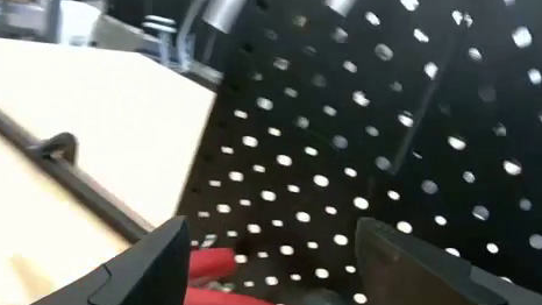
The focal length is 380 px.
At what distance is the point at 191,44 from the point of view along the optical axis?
11.150ft

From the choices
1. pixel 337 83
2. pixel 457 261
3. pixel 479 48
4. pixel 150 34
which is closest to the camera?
pixel 457 261

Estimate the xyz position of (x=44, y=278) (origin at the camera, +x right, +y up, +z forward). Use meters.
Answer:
(-0.218, -0.122, 0.338)

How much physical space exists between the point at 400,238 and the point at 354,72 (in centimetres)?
13.3

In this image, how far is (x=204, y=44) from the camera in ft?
11.546

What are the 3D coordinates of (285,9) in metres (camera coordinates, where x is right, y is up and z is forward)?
(0.008, 0.081, 0.219)

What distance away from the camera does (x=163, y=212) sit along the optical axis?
0.522 meters

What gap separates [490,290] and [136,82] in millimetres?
1127

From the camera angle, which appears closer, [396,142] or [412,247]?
[412,247]

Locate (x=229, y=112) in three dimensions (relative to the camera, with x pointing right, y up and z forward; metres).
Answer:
(-0.027, 0.026, 0.243)

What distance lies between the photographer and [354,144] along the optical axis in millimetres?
211

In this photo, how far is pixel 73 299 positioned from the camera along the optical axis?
0.187 ft

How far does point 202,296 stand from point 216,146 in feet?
0.321

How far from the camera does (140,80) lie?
109.7 cm

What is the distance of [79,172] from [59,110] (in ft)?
0.864

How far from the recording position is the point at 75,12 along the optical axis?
2.862 metres

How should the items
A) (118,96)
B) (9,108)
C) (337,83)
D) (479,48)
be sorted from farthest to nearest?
1. (118,96)
2. (9,108)
3. (337,83)
4. (479,48)

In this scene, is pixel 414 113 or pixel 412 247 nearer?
pixel 412 247

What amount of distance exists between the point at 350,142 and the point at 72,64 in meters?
1.009

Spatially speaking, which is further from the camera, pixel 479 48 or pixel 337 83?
pixel 337 83

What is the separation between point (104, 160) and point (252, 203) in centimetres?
43.5

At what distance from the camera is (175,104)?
102.1 centimetres

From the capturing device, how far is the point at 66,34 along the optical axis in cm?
284.5
